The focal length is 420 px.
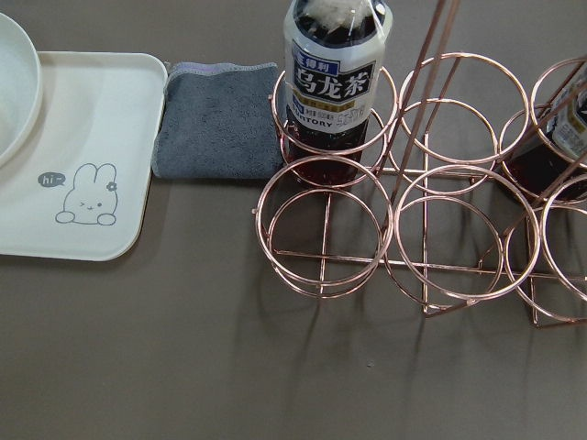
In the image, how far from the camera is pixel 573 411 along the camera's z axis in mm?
327

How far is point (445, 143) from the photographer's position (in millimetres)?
403

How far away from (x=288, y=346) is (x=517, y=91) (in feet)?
1.07

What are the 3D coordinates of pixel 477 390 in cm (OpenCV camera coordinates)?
(14.5, 13.6, 33.7)

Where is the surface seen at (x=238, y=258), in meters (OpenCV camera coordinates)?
(-0.050, 0.035, 0.381)

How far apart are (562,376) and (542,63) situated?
0.29 m

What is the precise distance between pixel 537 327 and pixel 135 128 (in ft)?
1.34

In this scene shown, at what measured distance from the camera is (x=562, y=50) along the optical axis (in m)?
0.42

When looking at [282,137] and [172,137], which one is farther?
[172,137]

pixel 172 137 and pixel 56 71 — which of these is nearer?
pixel 172 137

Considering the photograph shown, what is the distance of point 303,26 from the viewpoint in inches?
8.98

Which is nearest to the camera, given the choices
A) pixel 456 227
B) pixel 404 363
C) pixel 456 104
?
pixel 404 363

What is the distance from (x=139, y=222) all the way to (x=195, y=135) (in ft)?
0.32

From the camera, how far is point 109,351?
36.4 cm

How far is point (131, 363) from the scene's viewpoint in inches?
14.16

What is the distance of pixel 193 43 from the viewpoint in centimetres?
45.5

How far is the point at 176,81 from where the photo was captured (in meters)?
0.42

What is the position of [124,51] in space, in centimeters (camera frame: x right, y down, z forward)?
(-18.4, -18.0, 45.7)

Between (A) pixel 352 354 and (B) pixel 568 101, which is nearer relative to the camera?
(B) pixel 568 101

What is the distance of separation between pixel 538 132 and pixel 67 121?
42.4 centimetres

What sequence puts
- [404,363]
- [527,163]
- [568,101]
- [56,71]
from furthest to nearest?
[56,71]
[404,363]
[527,163]
[568,101]

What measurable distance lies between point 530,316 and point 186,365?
289 millimetres

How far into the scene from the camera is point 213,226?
39.2 cm
